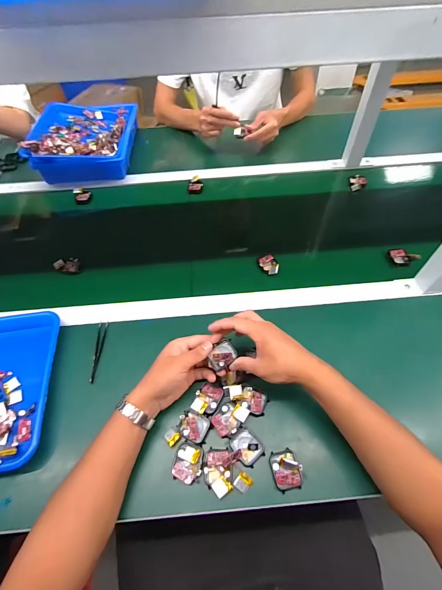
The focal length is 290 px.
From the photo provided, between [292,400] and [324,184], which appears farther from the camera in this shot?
[324,184]

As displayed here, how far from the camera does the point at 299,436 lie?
419 mm

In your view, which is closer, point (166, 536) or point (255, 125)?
point (166, 536)

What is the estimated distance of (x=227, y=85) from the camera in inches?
36.68

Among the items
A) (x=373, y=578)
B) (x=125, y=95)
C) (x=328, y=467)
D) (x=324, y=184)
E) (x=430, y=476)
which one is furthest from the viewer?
(x=125, y=95)

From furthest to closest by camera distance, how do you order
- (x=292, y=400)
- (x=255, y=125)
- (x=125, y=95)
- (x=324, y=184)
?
(x=125, y=95) → (x=324, y=184) → (x=255, y=125) → (x=292, y=400)

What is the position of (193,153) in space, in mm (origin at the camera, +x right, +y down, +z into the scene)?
(-88, -450, 924)

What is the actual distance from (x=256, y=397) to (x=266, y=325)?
0.125m

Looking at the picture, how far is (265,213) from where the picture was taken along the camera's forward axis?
1302 millimetres

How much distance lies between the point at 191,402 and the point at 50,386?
221 millimetres

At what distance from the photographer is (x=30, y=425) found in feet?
1.401

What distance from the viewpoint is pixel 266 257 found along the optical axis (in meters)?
0.606

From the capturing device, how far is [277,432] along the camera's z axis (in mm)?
422

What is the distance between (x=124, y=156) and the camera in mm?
764

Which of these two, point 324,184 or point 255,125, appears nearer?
point 255,125

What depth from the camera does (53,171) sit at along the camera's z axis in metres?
0.755

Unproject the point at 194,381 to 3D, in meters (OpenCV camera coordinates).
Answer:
(-0.041, 0.136, 0.454)

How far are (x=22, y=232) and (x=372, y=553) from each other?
149.8 centimetres

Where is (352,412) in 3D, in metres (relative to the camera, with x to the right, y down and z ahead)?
(0.160, 0.142, 0.351)

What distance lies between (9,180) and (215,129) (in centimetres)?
62.1

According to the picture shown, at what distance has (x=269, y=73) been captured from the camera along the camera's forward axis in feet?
3.019

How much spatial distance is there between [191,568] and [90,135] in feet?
3.390

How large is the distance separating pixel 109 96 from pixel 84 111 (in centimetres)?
152.6
